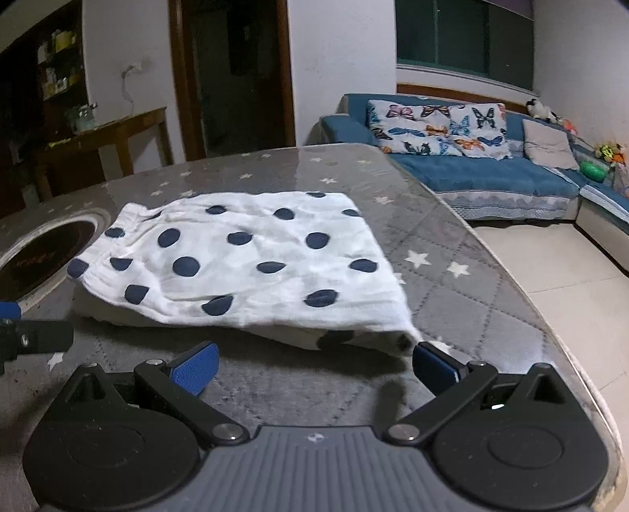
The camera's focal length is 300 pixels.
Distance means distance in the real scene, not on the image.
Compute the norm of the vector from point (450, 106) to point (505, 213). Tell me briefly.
~87.8 centimeters
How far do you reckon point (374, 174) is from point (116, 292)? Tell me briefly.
Estimated: 38.6 centimeters.
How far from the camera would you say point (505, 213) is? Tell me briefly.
Somewhere near 156.4 centimeters.
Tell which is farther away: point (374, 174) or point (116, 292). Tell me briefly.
It's point (374, 174).
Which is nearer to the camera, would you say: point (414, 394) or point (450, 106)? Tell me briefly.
Point (414, 394), I think.
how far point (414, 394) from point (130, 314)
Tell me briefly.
Looks like 18.6 centimeters.
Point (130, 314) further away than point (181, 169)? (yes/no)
No.
